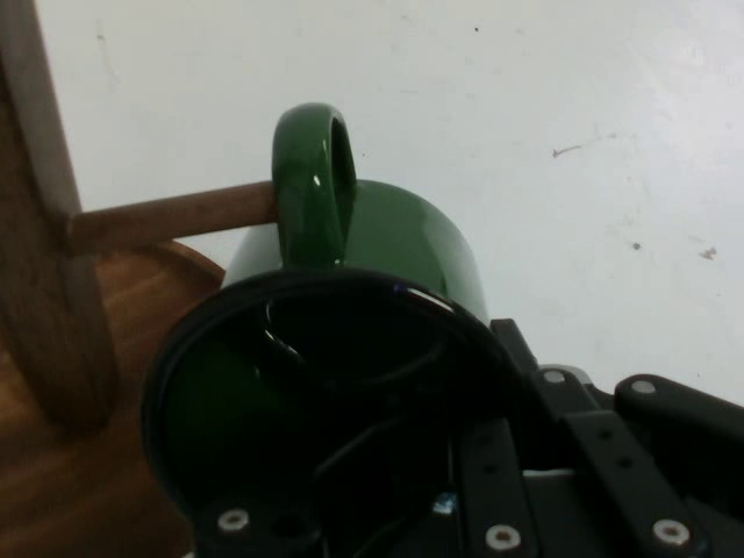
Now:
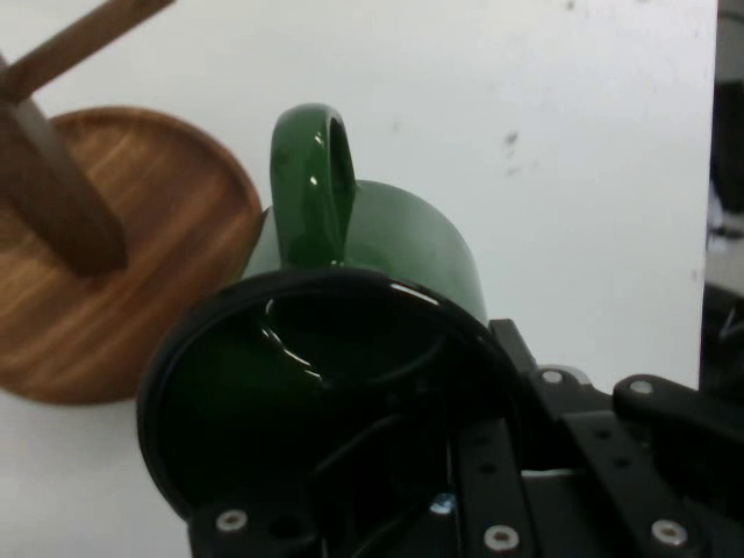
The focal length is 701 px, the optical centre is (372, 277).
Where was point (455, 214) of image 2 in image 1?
hidden
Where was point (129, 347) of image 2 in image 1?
[78, 527]
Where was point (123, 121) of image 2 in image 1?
[154, 255]
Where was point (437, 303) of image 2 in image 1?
moved
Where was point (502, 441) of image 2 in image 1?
on the gripper
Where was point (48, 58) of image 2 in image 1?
[139, 232]
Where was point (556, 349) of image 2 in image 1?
out of view
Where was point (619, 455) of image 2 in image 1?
on the gripper
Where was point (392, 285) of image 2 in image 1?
moved
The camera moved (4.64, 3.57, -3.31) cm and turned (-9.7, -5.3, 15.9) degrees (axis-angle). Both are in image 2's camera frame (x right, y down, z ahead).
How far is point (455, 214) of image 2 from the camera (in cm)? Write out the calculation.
Same point in image 1: hidden, so can't triangulate
Estimated depth ≈ 35.5 cm
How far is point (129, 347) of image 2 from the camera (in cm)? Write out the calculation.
Same point in image 1: (78, 527)
Lens distortion: small
Without the rotation = (78, 527) rotated by (9.7, 5.3, -15.9) degrees = (221, 452)
Shift in y = 452 − 347 = 105 px
Pixels from centre = 452 − 277 = 175 px
Depth = (focal length × move down − pixels from centre × move ahead) / shift = (701 × 3.57 − 175 × (-3.31)) / 105 = (2502.57 − (-579.25)) / 105 = 3081.82 / 105 = 29.4 cm
